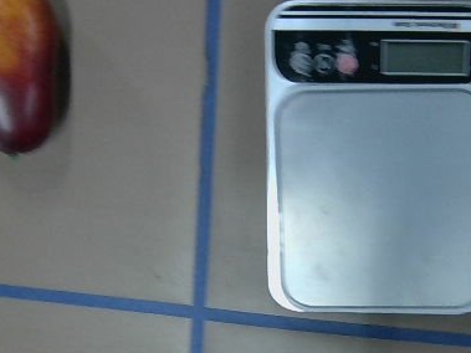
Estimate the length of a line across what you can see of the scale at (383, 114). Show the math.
Physical span ~ 20.0 cm
Opposite edges: (382, 1), (382, 311)
Apparent span = 311 - 1 = 310 px
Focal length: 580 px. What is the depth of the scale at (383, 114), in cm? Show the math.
Depth = focal length * physical span / apparent span = 580 * 20.0 / 310 = 37.4 cm
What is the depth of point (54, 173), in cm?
41.0
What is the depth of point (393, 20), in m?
0.367
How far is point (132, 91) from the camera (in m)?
0.399
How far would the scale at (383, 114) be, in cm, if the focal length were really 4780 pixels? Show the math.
Depth = focal length * physical span / apparent span = 4780 * 20.0 / 310 = 308.4 cm
